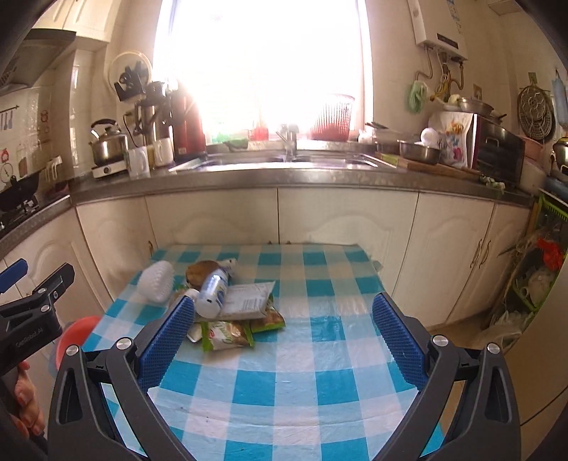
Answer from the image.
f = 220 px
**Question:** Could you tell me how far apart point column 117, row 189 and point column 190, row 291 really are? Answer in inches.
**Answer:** 18.4 inches

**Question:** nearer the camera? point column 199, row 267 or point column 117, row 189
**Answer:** point column 199, row 267

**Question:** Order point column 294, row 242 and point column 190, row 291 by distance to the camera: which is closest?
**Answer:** point column 190, row 291

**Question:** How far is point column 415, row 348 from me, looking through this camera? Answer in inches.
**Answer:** 2.5 inches

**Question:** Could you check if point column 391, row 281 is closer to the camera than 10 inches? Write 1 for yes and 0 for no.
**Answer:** 0

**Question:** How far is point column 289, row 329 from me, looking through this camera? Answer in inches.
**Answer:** 13.4 inches

